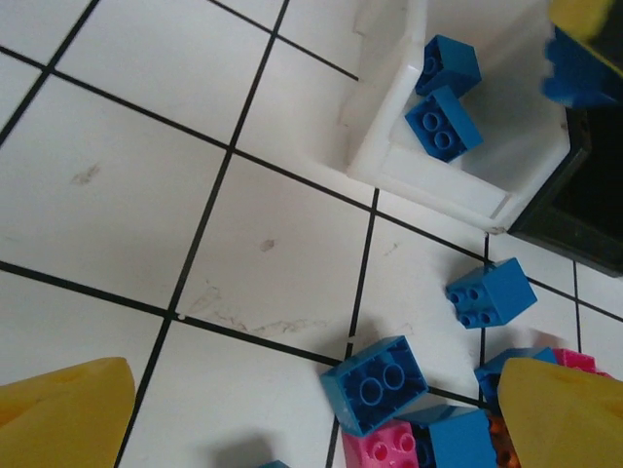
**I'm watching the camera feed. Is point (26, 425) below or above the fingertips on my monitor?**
Point (26, 425) appears below the fingertips in the photo.

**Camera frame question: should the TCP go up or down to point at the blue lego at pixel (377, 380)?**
Go down.

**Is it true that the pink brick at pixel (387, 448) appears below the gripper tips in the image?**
Yes.

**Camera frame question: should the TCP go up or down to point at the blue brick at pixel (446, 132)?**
Go up.

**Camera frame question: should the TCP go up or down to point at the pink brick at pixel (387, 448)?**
Go down.

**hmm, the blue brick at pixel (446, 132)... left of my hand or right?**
right

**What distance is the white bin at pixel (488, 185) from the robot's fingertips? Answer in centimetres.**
Around 19.5cm to the white bin at pixel (488, 185).

